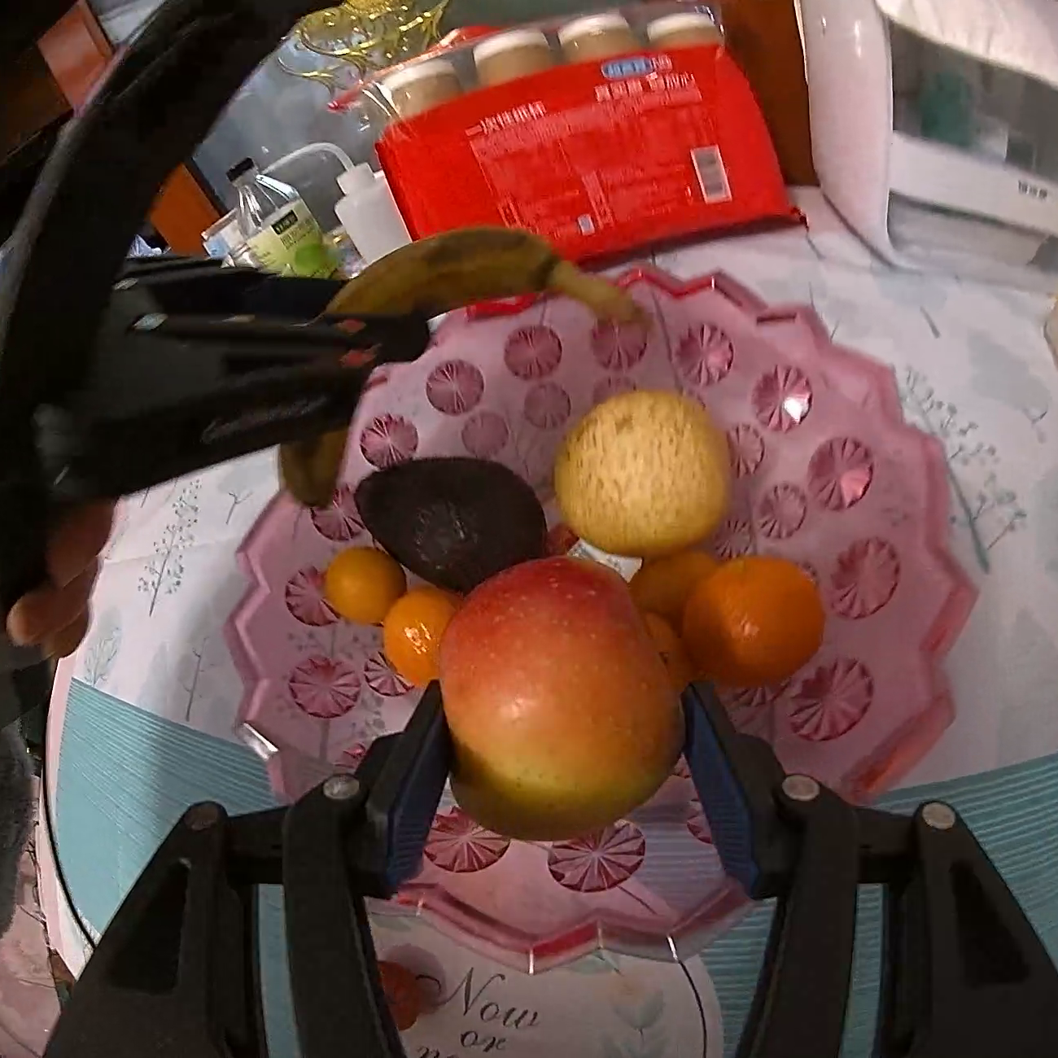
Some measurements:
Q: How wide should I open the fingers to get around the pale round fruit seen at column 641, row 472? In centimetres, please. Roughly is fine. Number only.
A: 6
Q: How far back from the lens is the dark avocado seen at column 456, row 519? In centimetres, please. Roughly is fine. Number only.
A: 18
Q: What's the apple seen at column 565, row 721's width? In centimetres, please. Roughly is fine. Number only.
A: 5
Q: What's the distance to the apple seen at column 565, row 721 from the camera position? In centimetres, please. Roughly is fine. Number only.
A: 9
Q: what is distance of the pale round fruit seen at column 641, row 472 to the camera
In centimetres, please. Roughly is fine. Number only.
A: 15
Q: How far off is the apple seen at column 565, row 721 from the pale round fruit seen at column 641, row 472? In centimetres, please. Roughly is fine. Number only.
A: 9
